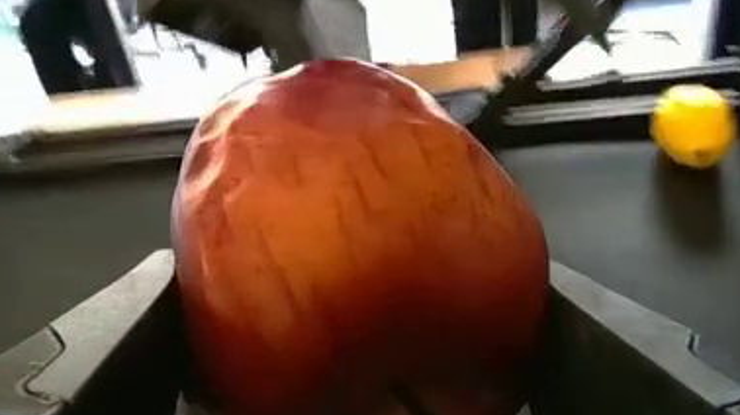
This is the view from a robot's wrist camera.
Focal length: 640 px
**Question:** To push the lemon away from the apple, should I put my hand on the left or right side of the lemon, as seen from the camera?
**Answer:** Left

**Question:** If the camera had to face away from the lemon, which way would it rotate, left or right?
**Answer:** Left

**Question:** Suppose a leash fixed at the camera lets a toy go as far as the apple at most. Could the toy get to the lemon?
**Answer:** No

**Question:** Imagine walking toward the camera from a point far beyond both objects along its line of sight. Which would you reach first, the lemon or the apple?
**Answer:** The lemon

